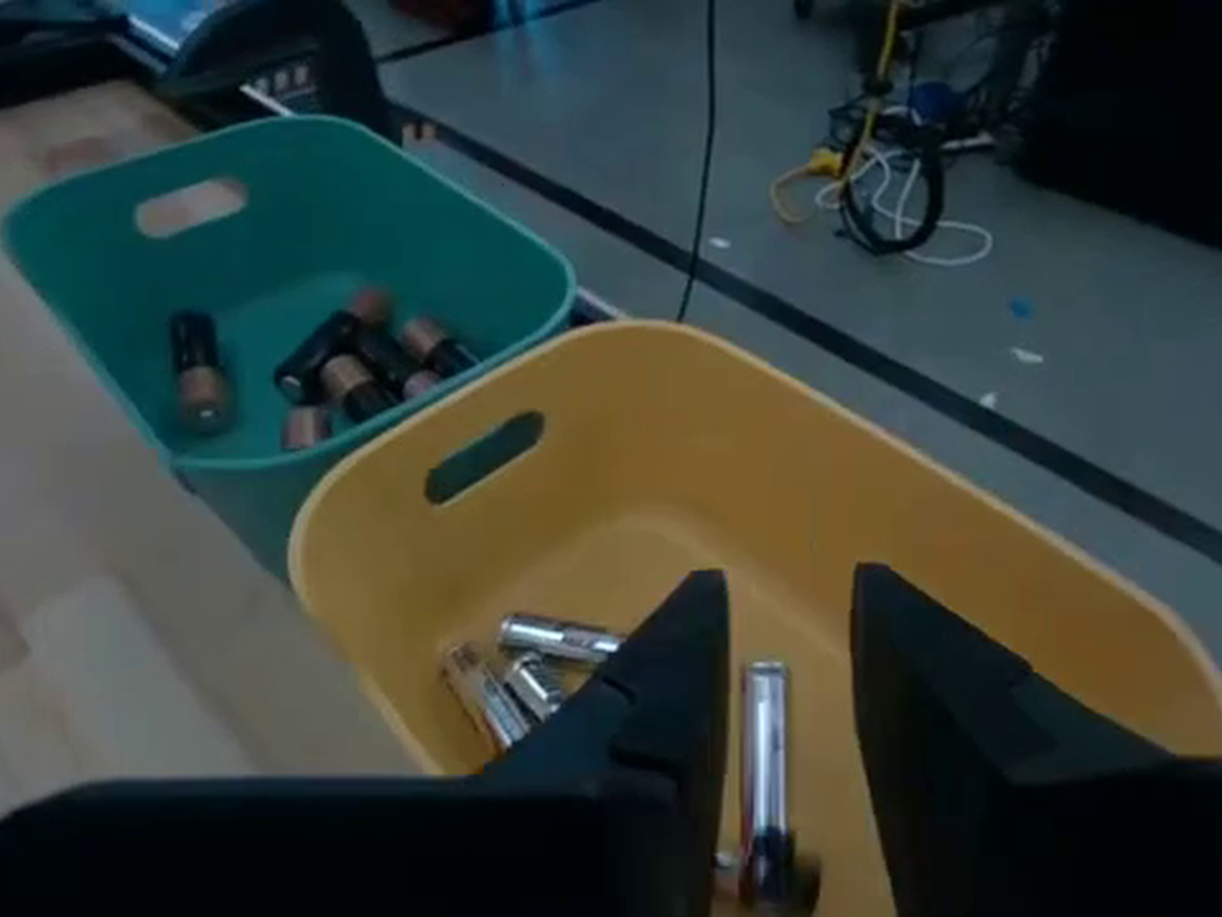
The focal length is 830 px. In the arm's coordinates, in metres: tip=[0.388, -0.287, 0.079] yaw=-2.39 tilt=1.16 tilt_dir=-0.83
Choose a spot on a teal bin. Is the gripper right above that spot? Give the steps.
Teal bin: at (255, 276)
Where the gripper would land: (748, 816)
Gap right in the picture ≈ -0.159 m
Gap up in the picture ≈ 0.180 m
Picture right, in the arm's axes = (cos(yaw), sin(yaw)) = (cos(-2.39), sin(-2.39)) = (-0.731, -0.683)
Picture up, in the arm's axes = (-sin(yaw), cos(yaw)) = (0.683, -0.731)
Move = gap right × picture right + gap up × picture up = -0.159 × (-0.731, -0.683) + 0.180 × (0.683, -0.731) = (0.239, -0.023) m
Goal = tip + move = (0.388, -0.287) + (0.239, -0.023) = (0.627, -0.310) m
Distance to move = √(0.239² + (-0.023)²) = 0.240 m
Lined up (within 0.02 m)? 0.240 ≥ 0.02, so no
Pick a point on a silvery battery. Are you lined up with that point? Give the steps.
Silvery battery: at (765, 752)
Where the gripper would land: (748, 816)
Gap right in the picture ≈ 0.004 m
Gap up in the picture ≈ 0.013 m
Picture right, in the arm's axes = (cos(yaw), sin(yaw)) = (cos(-2.39), sin(-2.39)) = (-0.731, -0.683)
Picture up, in the arm's axes = (-sin(yaw), cos(yaw)) = (0.683, -0.731)
Move = gap right × picture right + gap up × picture up = 0.004 × (-0.731, -0.683) + 0.013 × (0.683, -0.731) = (0.006, -0.012) m
Goal = tip + move = (0.388, -0.287) + (0.006, -0.012) = (0.394, -0.299) m
Distance to move = √(0.006² + (-0.012)²) = 0.013 m
Lined up (within 0.02 m)? 0.013 < 0.02, so yes
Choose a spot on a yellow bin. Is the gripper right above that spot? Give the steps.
Yellow bin: at (892, 533)
Where the gripper would land: (748, 816)
Gap right in the picture ≈ 0.030 m
Gap up in the picture ≈ 0.048 m
Picture right, in the arm's axes = (cos(yaw), sin(yaw)) = (cos(-2.39), sin(-2.39)) = (-0.731, -0.683)
Picture up, in the arm's axes = (-sin(yaw), cos(yaw)) = (0.683, -0.731)
Move = gap right × picture right + gap up × picture up = 0.030 × (-0.731, -0.683) + 0.048 × (0.683, -0.731) = (0.011, -0.056) m
Goal = tip + move = (0.388, -0.287) + (0.011, -0.056) = (0.399, -0.343) m
Distance to move = √(0.011² + (-0.056)²) = 0.057 m
Lined up (within 0.02 m)? 0.057 ≥ 0.02, so no
